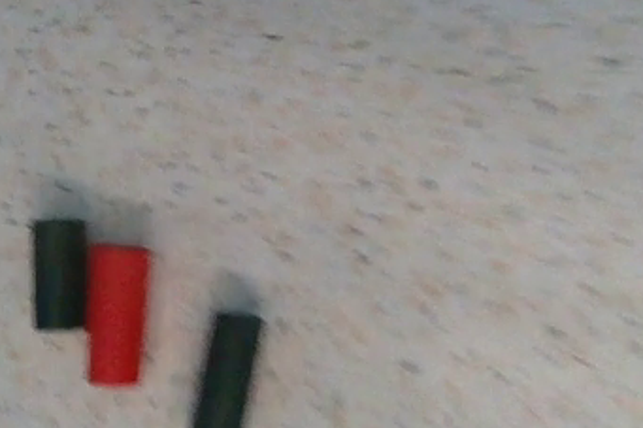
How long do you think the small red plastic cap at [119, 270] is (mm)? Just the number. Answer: 37
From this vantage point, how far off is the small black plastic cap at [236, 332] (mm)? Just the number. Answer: 195
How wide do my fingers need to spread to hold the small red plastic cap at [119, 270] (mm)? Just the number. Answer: 16
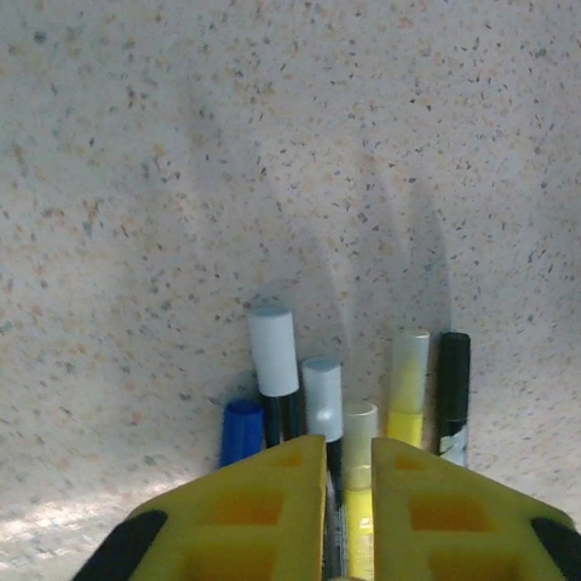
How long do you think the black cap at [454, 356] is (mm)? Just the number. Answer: 39
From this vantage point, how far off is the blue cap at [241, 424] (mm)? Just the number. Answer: 170
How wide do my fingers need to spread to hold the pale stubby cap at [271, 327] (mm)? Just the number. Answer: 16
